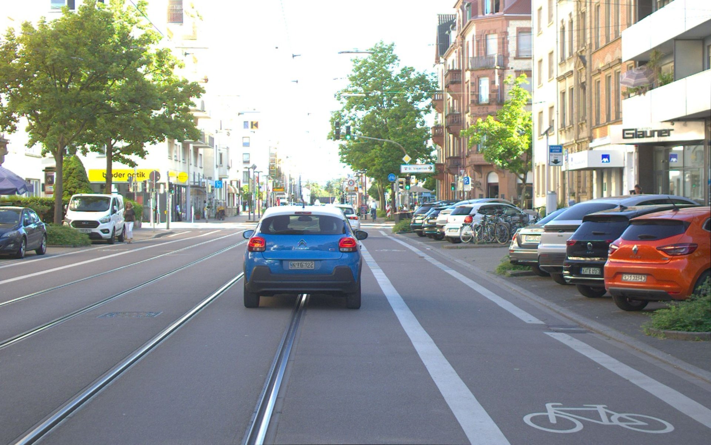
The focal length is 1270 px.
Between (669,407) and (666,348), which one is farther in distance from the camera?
(666,348)

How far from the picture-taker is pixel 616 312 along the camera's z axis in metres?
18.0

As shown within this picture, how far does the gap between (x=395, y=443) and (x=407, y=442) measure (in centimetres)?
9

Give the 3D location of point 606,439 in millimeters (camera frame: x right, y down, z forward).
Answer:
(1667, 1442, 8337)

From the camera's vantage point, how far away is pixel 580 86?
215 ft

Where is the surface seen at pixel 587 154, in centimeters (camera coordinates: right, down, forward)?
(1031, -276, 5575)

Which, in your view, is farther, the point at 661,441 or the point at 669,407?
the point at 669,407

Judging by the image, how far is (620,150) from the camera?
175ft

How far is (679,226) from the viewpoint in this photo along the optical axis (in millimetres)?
16852

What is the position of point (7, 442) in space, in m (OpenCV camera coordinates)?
(-2.20, 1.42, 8.08)

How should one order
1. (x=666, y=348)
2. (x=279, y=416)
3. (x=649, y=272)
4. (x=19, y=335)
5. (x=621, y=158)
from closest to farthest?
1. (x=279, y=416)
2. (x=666, y=348)
3. (x=19, y=335)
4. (x=649, y=272)
5. (x=621, y=158)

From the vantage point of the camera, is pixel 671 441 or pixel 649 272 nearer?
pixel 671 441

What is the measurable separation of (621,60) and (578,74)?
969 centimetres

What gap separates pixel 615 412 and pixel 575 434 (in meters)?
1.08

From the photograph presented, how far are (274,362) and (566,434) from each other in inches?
170

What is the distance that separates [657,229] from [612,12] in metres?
42.9

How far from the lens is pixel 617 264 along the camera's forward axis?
57.0 feet

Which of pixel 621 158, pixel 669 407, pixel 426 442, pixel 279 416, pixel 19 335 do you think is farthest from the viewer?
pixel 621 158

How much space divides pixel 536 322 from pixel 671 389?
6.25 meters

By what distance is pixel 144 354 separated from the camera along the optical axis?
1292 centimetres

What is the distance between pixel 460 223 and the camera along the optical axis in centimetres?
4541

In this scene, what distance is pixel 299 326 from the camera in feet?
51.7

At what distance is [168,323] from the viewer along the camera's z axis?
1609 centimetres
